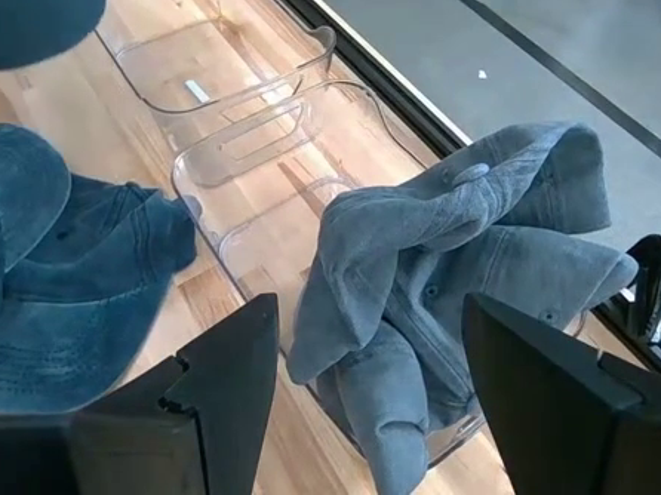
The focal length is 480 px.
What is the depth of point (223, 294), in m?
0.395
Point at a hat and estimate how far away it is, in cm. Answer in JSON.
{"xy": [36, 363], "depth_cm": 32.2}
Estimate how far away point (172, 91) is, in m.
0.517
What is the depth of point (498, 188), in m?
0.207
